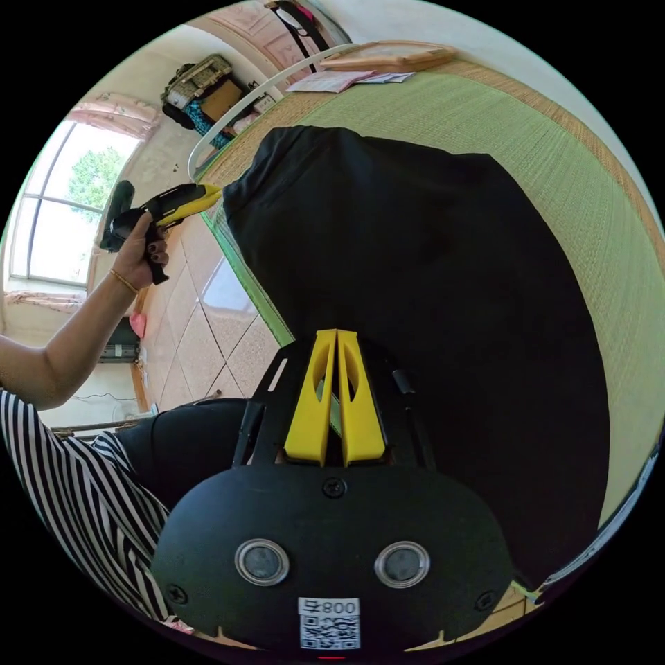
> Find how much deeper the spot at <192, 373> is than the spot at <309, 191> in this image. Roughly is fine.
46 inches
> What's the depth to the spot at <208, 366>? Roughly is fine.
51 inches
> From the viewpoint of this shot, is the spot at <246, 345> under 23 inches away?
No
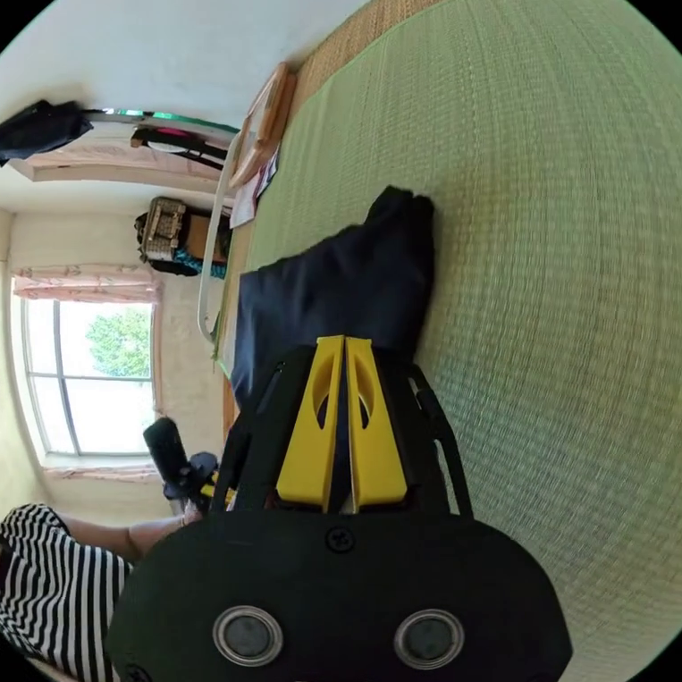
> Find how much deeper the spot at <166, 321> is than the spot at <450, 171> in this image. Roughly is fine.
99 inches
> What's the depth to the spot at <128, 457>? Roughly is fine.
106 inches
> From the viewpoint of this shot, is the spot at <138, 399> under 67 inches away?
No
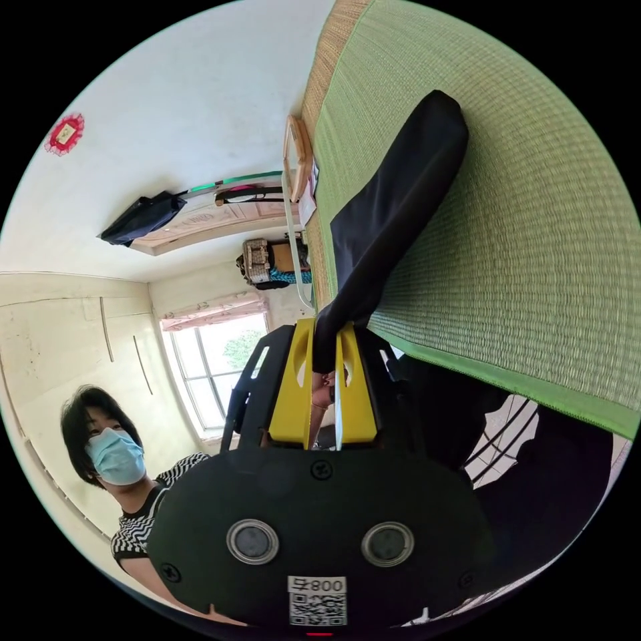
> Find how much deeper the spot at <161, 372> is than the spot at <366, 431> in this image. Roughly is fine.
111 inches
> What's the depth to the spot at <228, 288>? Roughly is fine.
121 inches
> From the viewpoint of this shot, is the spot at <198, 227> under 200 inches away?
Yes
